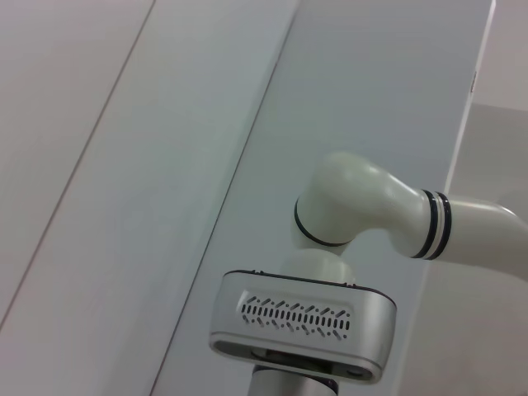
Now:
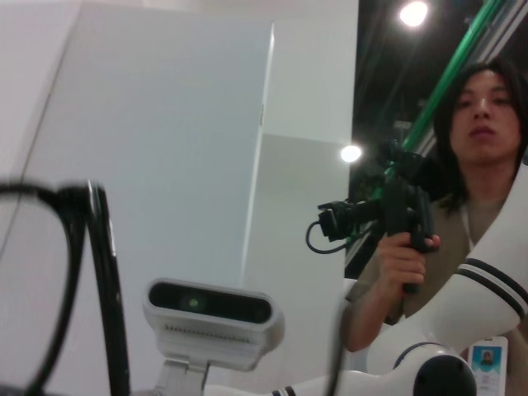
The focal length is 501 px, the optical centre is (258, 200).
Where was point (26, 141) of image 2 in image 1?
[254, 104]
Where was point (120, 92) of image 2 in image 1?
[335, 61]
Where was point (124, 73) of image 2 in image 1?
[340, 44]
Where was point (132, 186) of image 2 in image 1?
[338, 147]
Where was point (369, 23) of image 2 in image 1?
out of view
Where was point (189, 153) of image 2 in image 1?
[393, 118]
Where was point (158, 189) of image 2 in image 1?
[361, 151]
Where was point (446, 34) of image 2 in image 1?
out of view
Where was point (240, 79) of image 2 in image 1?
[453, 46]
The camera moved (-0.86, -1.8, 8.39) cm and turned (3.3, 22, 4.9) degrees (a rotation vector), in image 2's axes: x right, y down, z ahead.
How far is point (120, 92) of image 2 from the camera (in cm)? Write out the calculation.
In image 1: (335, 61)
Lens distortion: small
Corrected for the turn = (335, 61) rotated by (-3.3, -22, -4.9) degrees = (129, 92)
Shift in x = 129 − 120 = 9 px, too small to triangulate
Depth ≈ 92.5 cm
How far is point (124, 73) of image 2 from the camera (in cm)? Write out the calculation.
In image 1: (340, 44)
Lens distortion: small
Corrected for the turn = (340, 44) rotated by (-3.3, -22, -4.9) degrees = (133, 75)
Shift in x = 133 − 124 = 9 px, too small to triangulate
Depth ≈ 94.3 cm
